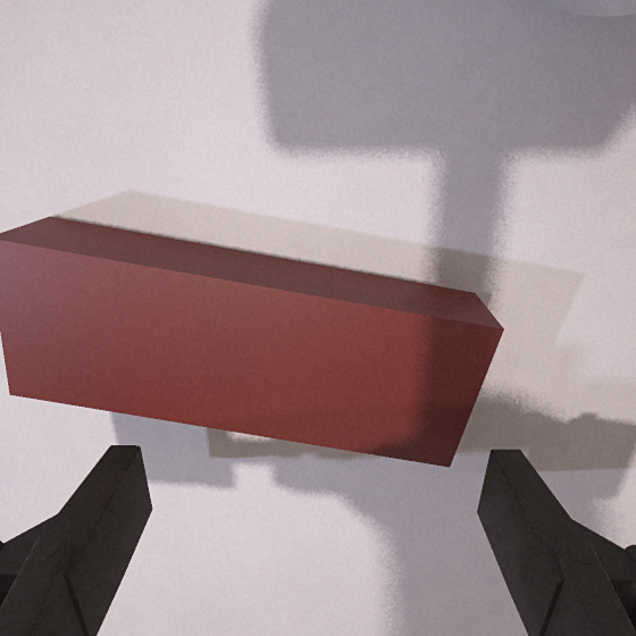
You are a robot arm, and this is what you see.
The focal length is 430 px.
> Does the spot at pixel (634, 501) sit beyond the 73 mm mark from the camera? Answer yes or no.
Yes.
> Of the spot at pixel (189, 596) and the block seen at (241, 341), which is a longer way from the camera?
The spot at pixel (189, 596).
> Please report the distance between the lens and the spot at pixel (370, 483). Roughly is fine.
142 mm.
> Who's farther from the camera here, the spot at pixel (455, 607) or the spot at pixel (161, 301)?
The spot at pixel (455, 607).
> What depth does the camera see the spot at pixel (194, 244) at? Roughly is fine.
109 mm.
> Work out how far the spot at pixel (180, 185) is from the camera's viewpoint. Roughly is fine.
105 mm.
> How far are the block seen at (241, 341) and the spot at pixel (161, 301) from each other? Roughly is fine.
19 mm.
